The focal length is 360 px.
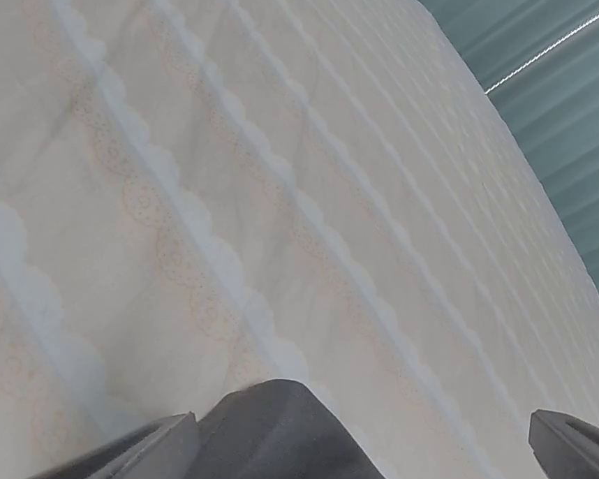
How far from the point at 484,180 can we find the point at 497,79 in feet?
3.074

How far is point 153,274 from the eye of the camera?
0.152m

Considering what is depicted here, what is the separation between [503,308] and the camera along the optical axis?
0.355 metres

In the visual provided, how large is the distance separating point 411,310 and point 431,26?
2.957ft

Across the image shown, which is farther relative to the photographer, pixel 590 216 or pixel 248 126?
pixel 590 216

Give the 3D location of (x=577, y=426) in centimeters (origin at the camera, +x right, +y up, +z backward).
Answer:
(6.6, -4.7, -6.6)

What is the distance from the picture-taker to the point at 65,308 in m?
0.125

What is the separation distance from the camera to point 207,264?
170 millimetres

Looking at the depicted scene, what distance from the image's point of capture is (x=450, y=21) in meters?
1.180

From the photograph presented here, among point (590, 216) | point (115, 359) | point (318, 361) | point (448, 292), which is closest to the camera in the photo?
point (115, 359)

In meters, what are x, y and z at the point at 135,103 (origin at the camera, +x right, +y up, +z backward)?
(-0.089, 0.071, -0.183)

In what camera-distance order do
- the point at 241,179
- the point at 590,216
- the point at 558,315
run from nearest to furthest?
the point at 241,179 < the point at 558,315 < the point at 590,216

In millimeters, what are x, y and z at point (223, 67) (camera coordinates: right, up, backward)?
(-56, 119, -241)

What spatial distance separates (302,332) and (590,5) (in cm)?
145.0

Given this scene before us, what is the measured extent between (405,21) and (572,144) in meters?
0.872

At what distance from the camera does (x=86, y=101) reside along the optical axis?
0.539 ft

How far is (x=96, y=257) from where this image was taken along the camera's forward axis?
0.460ft

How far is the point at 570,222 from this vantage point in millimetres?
1170

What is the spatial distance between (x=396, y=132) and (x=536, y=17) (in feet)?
3.809

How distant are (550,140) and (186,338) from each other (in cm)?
142.3

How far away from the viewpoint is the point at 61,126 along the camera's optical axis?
0.151m

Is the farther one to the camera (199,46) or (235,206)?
(199,46)
